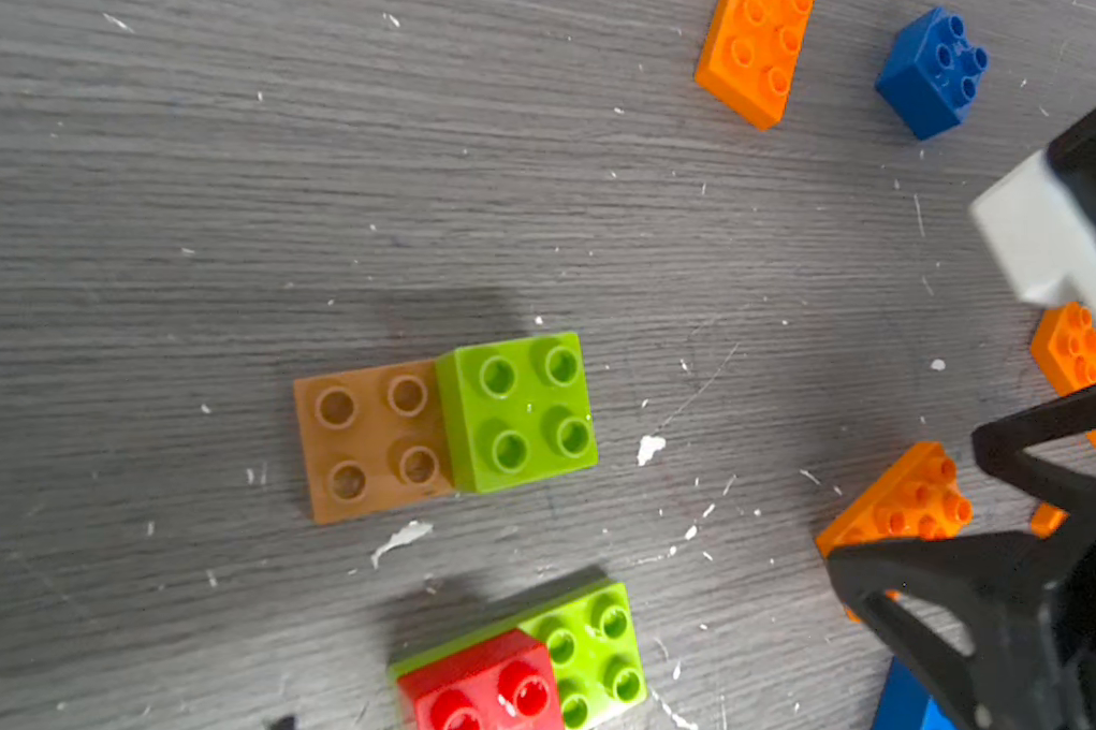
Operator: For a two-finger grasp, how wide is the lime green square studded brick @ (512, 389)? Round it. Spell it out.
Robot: Three centimetres
